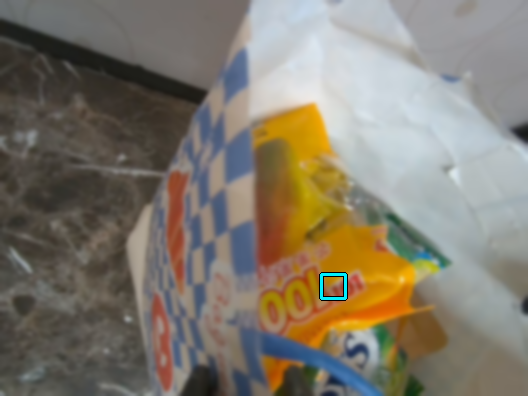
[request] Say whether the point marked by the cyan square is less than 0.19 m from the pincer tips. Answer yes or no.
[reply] Yes
